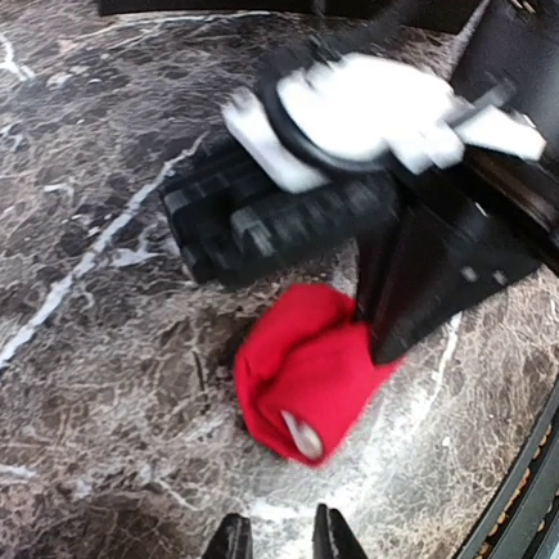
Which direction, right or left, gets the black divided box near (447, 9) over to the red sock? Left.
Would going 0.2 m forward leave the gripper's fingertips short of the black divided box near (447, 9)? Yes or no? Yes.
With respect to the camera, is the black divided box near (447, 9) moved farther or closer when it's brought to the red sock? Closer.
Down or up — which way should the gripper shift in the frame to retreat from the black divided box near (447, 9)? Down.
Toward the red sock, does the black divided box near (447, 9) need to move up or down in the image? Down.
